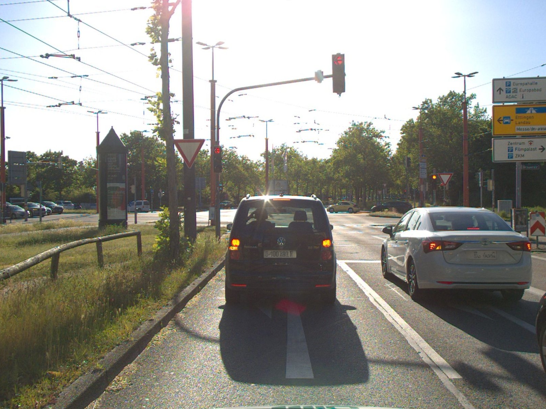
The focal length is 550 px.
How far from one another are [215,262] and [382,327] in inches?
250

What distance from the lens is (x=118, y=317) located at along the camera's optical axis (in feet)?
20.6

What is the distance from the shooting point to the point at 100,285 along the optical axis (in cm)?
812

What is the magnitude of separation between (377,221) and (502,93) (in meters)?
21.6

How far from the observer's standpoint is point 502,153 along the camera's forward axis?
22.2 metres

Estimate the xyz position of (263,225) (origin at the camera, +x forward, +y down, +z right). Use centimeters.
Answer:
(968, 35, -16)

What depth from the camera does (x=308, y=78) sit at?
56.9ft

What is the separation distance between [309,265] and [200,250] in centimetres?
630

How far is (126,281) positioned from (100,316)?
83.9 inches

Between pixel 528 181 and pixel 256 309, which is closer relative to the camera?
pixel 256 309

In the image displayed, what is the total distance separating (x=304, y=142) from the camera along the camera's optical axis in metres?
36.8

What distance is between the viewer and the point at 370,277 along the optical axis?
1139 centimetres

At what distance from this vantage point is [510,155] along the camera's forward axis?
22.2 metres

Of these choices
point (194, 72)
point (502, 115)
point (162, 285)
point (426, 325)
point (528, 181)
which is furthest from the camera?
point (528, 181)

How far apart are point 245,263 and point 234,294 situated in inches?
24.2

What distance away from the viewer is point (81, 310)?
614 cm

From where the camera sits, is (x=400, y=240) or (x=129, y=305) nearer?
(x=129, y=305)

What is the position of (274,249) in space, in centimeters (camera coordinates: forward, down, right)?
(800, 62, 2)

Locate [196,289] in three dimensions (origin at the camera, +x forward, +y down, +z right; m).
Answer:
(9.13, 1.34, -1.26)

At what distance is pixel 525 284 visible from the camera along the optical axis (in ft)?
25.9

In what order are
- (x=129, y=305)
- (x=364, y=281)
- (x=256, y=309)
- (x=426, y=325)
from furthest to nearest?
(x=364, y=281)
(x=256, y=309)
(x=129, y=305)
(x=426, y=325)

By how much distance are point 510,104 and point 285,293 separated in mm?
17039
